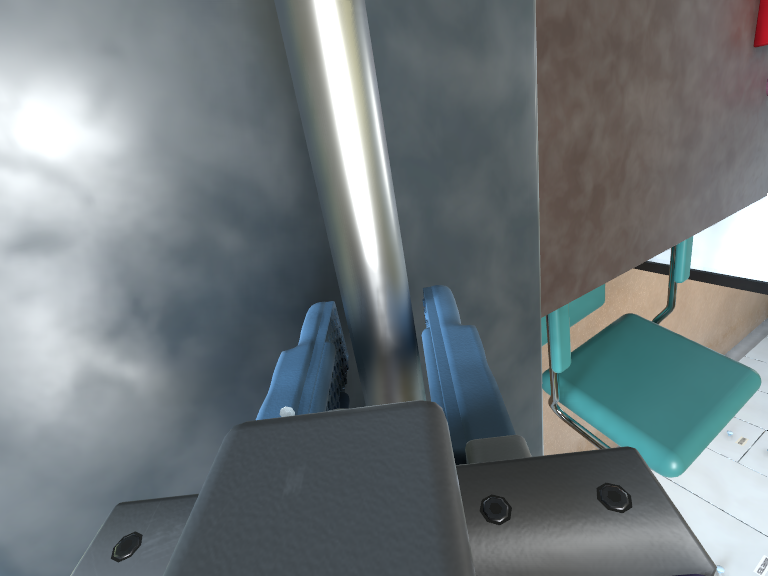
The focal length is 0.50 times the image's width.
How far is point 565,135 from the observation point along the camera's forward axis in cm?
62.6

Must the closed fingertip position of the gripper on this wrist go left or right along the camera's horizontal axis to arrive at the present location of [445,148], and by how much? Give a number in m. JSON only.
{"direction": "right", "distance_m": 0.031}

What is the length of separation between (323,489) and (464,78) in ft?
0.66

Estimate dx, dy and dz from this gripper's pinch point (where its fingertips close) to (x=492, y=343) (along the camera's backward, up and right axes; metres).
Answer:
(-0.098, -0.022, 0.070)

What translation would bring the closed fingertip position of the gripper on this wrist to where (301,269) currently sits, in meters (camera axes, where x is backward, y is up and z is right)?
(-0.018, 0.022, -0.037)

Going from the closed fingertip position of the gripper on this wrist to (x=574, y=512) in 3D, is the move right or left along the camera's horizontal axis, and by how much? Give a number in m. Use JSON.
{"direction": "right", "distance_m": 0.028}

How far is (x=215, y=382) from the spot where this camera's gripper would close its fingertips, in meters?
0.08

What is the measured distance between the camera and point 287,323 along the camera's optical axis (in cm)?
17.9

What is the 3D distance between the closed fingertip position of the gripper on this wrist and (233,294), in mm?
63

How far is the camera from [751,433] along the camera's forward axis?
8.406 feet

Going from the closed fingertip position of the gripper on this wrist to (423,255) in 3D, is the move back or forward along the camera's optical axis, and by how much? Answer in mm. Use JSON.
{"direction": "forward", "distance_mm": 52}

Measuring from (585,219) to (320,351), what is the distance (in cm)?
71.0

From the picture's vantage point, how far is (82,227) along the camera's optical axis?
132mm

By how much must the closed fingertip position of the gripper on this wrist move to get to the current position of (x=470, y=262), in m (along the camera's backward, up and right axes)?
(-0.071, 0.029, 0.050)

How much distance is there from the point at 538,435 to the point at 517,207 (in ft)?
0.61

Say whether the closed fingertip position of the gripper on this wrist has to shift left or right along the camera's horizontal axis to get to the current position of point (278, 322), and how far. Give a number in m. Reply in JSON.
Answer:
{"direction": "left", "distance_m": 0.047}

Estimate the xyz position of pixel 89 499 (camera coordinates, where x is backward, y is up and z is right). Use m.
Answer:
(-0.154, -0.082, -0.114)

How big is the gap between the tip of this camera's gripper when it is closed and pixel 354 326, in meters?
0.03

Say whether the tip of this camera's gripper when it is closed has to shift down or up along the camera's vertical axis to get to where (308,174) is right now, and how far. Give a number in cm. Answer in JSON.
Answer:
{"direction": "up", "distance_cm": 6.2}

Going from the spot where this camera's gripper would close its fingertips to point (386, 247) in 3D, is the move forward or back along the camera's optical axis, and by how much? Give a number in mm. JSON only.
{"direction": "back", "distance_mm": 35}
